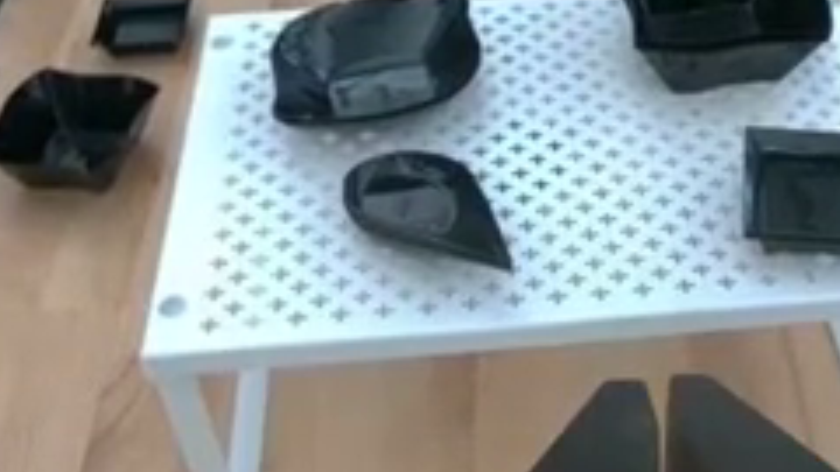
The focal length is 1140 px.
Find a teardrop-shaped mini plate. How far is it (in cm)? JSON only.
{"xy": [418, 208], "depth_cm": 42.7}
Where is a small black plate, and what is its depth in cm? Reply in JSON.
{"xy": [824, 176], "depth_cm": 44.5}
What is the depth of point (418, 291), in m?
0.42
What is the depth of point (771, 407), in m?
0.55
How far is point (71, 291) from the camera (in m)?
0.61
